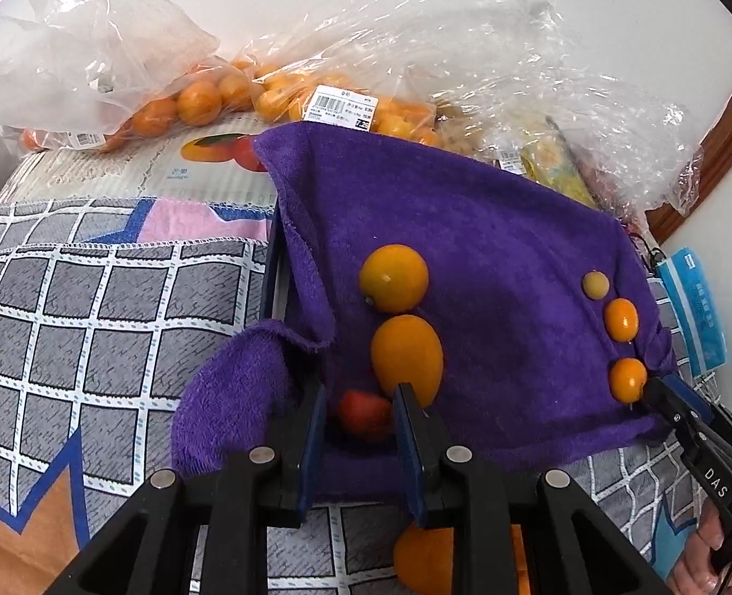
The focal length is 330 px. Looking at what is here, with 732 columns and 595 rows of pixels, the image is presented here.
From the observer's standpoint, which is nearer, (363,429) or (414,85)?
(363,429)

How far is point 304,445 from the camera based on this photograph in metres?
0.078

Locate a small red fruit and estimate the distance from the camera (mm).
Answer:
(365, 415), 121 mm

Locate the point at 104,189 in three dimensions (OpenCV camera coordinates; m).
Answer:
(-0.180, -0.077, 0.166)

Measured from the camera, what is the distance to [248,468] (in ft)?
0.219

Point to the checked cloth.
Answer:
[70, 312]

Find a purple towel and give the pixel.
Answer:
(499, 285)

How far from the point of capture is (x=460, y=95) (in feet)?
0.844

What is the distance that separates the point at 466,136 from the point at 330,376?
0.237 m

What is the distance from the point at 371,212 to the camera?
8.26 inches

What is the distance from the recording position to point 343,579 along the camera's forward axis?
100mm

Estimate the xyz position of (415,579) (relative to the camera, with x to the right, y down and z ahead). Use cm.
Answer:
(2.0, 10.9, 9.2)

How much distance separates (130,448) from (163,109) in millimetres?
245

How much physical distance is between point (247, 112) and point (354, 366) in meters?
0.250

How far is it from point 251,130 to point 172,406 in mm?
225

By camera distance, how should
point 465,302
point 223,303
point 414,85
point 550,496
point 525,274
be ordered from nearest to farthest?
point 550,496 < point 223,303 < point 465,302 < point 525,274 < point 414,85

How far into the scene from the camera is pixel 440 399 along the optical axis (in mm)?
154

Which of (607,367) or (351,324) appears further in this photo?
(607,367)

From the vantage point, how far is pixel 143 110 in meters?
0.185

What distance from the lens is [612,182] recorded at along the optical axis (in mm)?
266
